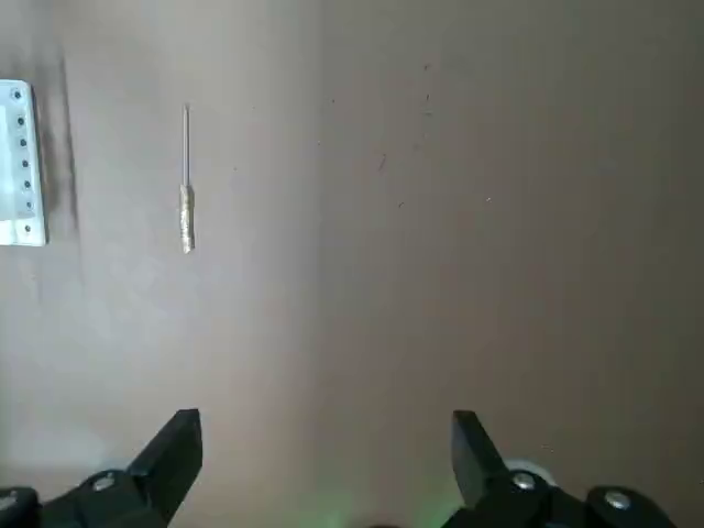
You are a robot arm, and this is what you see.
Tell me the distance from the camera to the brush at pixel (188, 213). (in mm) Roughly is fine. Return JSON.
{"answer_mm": 579}
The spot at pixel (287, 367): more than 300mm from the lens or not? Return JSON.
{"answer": true}
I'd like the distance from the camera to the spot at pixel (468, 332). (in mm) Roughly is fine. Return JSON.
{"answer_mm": 579}
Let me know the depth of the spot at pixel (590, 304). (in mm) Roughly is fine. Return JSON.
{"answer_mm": 558}
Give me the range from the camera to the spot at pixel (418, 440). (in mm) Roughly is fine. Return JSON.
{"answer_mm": 617}
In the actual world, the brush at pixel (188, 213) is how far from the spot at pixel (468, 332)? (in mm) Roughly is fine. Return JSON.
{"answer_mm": 413}
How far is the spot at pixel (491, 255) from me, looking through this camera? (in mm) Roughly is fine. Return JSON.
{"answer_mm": 556}
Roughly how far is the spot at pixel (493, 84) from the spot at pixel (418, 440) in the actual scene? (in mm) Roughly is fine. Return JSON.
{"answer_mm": 492}
